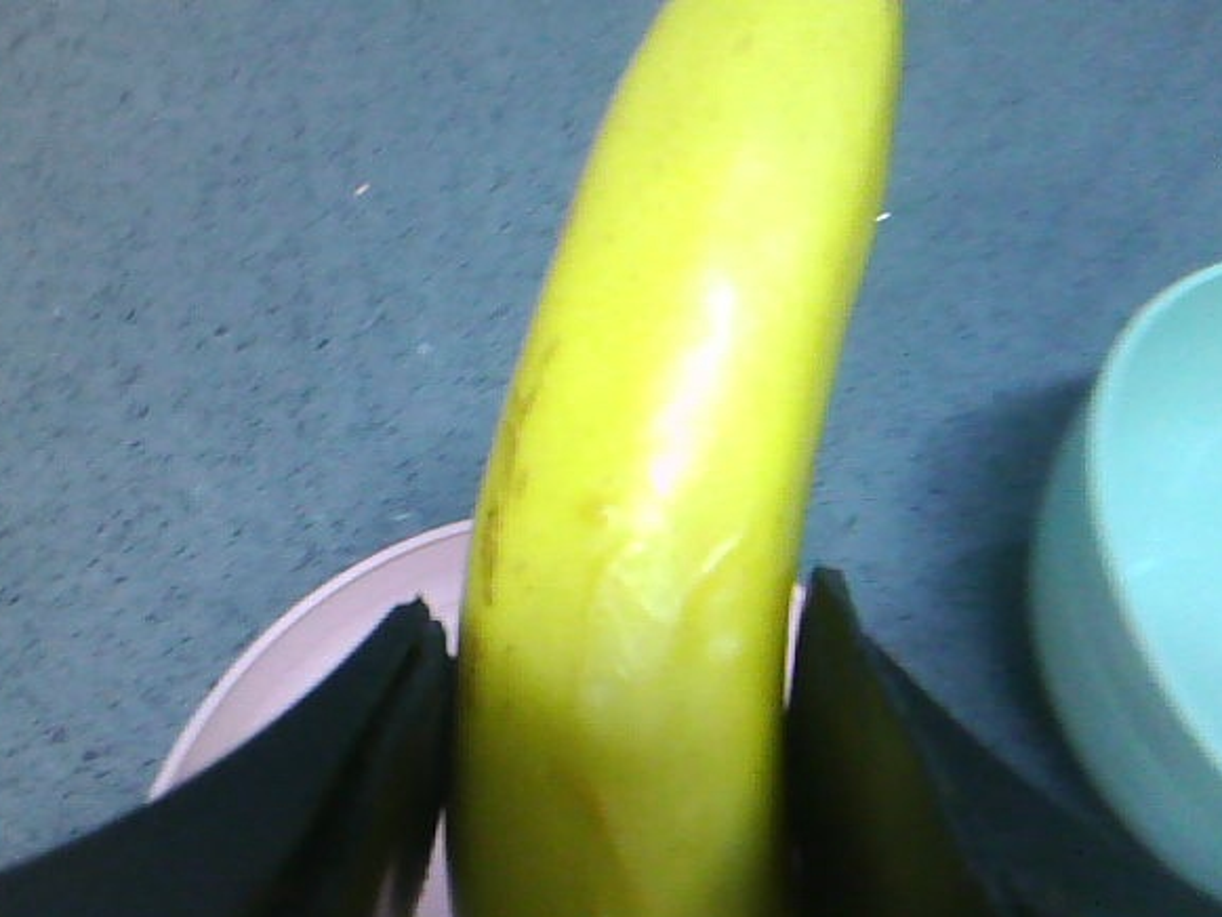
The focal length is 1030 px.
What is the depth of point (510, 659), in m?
0.11
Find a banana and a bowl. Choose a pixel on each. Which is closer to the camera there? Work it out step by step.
Banana: at (621, 846), depth ≈ 10.1 cm
Bowl: at (1172, 558), depth ≈ 32.7 cm
Comparison: 10.1 < 32.7
Closer to the camera: banana
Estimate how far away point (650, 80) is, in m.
0.12
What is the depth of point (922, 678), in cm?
30.8
